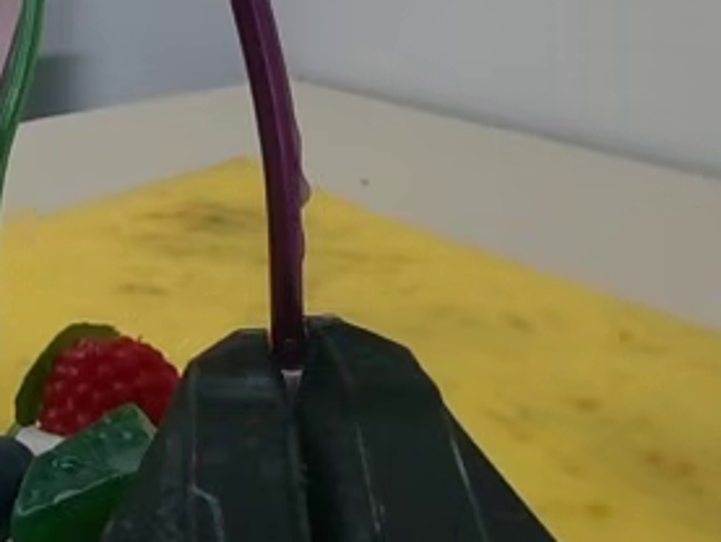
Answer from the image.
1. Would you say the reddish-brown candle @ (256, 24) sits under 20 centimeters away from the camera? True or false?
true
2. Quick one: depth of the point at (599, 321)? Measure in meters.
That's 0.391 meters.
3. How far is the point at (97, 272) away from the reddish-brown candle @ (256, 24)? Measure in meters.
Close to 0.317 meters.
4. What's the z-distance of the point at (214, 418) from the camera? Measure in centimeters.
Maybe 7.5 centimeters.
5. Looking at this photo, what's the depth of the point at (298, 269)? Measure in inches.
Roughly 4.0 inches from the viewpoint.
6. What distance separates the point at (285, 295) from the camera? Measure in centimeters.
Around 9.9 centimeters.
